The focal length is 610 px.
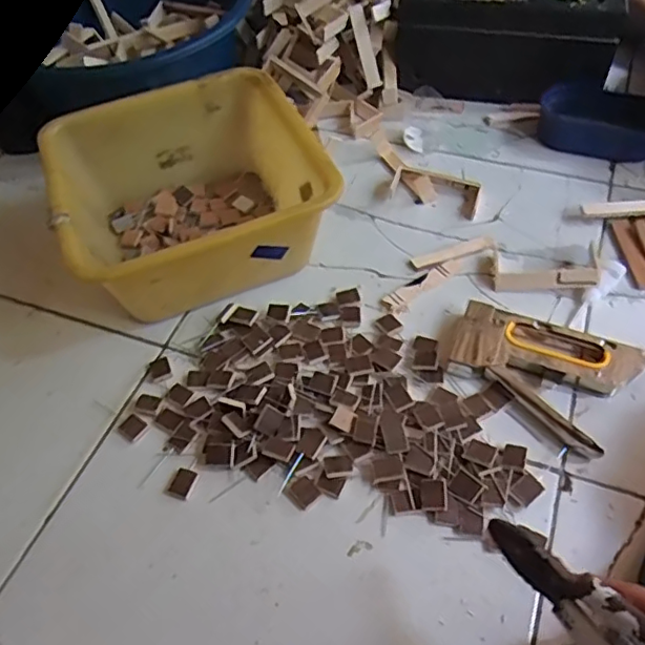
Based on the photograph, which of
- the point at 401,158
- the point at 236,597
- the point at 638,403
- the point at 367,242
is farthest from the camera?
the point at 401,158

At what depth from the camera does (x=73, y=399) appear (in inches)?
23.06

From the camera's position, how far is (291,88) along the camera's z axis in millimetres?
852

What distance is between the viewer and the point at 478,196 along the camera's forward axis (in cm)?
72.8

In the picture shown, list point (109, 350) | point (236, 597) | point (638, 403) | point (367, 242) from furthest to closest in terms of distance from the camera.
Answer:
point (367, 242) → point (109, 350) → point (638, 403) → point (236, 597)

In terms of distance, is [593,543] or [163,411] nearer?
[593,543]

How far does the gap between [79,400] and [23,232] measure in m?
0.256

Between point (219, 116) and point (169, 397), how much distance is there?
1.164 ft

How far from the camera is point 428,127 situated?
809 millimetres

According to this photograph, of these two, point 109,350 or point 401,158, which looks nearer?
point 109,350

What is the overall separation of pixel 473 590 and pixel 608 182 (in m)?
0.528

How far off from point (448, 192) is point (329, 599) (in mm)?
479

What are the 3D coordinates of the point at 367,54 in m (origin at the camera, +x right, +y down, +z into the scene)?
(0.059, -0.357, 0.807)

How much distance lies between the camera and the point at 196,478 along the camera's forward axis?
0.525m

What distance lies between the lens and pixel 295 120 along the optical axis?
64.1cm

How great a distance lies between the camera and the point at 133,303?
0.597m

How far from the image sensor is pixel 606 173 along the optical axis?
0.753 metres

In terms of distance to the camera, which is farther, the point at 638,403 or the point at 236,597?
the point at 638,403

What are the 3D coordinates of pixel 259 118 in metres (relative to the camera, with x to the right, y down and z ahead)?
(-0.076, -0.247, 0.732)

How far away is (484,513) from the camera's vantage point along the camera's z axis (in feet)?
1.616

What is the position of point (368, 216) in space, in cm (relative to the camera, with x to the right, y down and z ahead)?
(5.5, -12.7, 72.8)

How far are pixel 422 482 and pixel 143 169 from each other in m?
0.495

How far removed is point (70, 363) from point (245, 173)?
0.318 m
